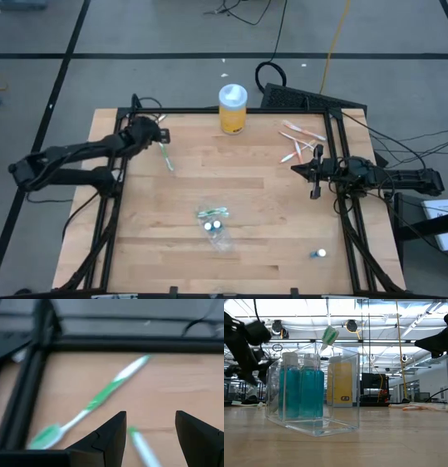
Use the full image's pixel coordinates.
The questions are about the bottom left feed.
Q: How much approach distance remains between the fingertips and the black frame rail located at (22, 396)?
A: 7.1 cm
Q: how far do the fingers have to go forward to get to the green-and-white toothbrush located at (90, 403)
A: 8.2 cm
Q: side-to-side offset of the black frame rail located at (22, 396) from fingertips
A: 14.1 cm to the left
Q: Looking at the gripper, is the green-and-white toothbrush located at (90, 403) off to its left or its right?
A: Left
